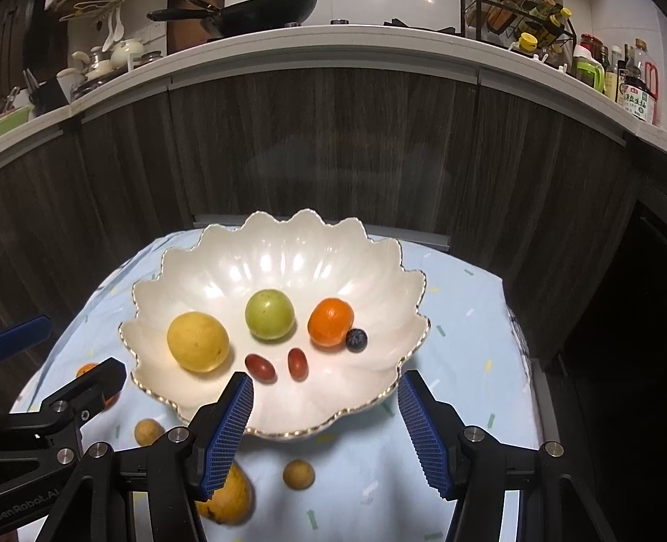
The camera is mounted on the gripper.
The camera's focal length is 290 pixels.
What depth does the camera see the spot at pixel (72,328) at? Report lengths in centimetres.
26.5 centimetres
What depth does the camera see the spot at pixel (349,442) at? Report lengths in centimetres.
19.9 centimetres
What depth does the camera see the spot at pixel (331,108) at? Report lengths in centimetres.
45.8 centimetres
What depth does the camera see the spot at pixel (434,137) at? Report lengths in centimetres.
45.4 centimetres
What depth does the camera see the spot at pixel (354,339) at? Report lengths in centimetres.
26.3 centimetres
